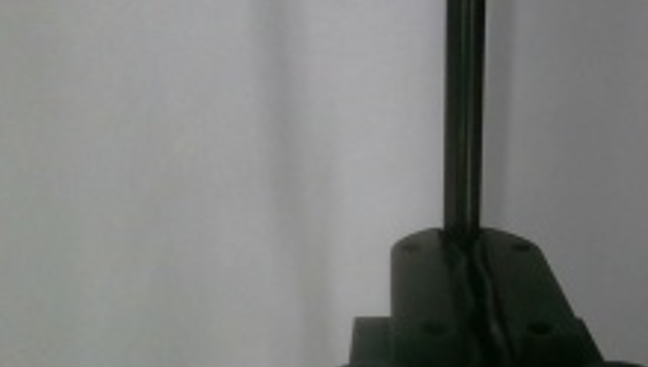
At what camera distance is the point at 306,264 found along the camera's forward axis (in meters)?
0.155

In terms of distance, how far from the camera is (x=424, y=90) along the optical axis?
0.498 feet

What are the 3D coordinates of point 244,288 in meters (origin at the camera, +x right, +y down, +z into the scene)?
(-0.019, 0.026, 0.156)

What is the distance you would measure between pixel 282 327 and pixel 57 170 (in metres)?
0.064

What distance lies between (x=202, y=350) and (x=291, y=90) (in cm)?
6.6

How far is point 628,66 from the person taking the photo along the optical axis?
0.488 ft

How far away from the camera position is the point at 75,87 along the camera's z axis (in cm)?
15.8

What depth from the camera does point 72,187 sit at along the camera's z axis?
6.23 inches

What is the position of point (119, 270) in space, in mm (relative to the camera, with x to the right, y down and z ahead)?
(-48, 21, 158)

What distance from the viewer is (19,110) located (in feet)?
0.520

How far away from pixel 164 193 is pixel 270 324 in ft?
0.130

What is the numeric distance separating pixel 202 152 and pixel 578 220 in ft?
0.299

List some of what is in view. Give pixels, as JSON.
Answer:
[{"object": "thin dark grey rod", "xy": [463, 51]}]

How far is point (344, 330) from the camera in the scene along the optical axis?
6.07 inches

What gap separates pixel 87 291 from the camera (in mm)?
159
